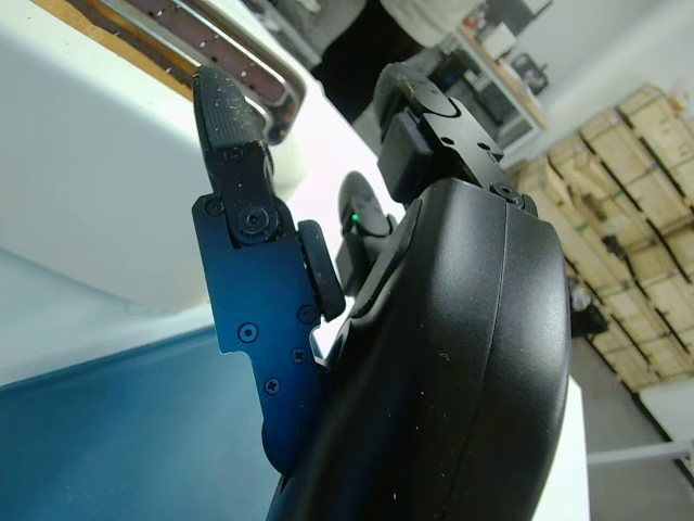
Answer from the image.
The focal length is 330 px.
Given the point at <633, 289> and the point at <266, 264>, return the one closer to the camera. point at <266, 264>
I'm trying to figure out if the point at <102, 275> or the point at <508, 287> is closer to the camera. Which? point at <508, 287>
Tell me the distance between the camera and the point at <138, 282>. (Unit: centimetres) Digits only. 20.9
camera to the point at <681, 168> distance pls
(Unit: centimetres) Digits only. 238.1
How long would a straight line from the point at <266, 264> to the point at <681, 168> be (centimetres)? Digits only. 354.0
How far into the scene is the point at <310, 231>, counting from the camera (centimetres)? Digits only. 8.2
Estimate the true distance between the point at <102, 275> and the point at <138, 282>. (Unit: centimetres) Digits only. 2.2
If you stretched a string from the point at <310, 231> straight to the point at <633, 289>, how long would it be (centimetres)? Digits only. 359.7
